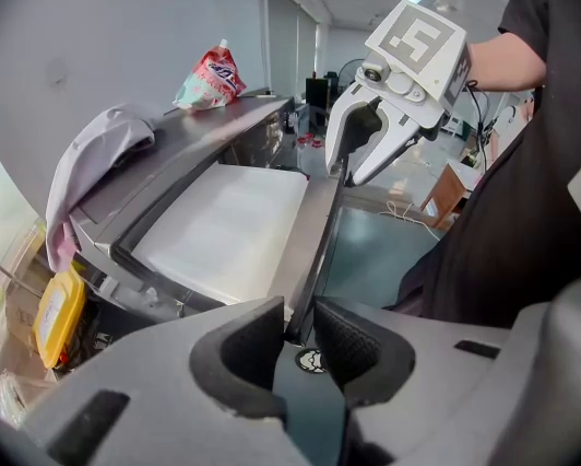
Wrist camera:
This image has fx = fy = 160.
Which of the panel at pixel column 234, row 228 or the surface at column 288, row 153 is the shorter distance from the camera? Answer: The panel at pixel column 234, row 228.
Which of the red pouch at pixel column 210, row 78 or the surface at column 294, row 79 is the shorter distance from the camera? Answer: The red pouch at pixel column 210, row 78.
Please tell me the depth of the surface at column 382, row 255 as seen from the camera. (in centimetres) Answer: 103.4 centimetres.
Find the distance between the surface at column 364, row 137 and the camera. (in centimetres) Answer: 18.9 centimetres.
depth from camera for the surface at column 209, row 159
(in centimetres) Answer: 18.9 centimetres.
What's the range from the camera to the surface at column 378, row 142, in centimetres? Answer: 14.4 centimetres.
